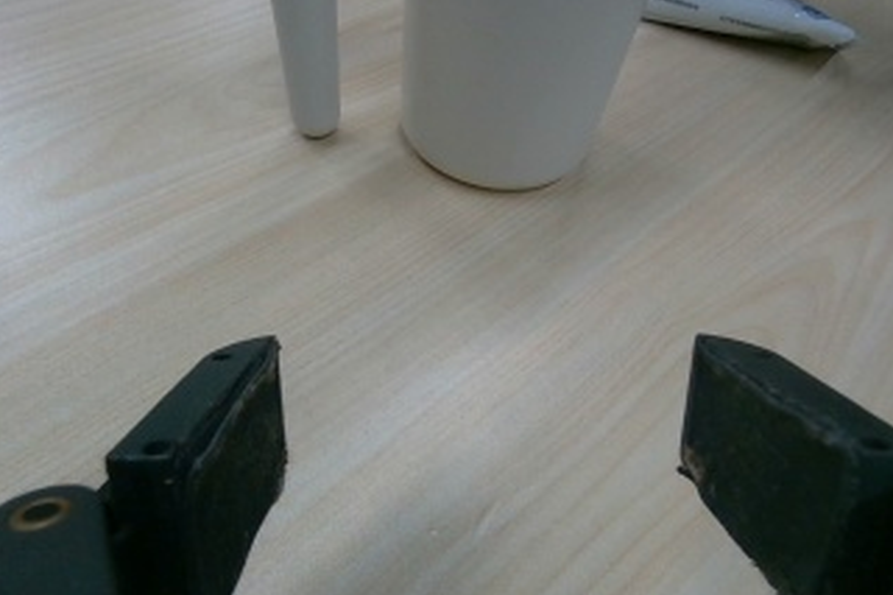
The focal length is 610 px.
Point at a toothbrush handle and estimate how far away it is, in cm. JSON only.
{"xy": [308, 113], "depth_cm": 20.6}
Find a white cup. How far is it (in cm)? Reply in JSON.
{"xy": [514, 57], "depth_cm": 17.0}
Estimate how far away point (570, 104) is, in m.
0.186
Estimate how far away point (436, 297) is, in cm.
18.0
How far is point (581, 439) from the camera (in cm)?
15.6
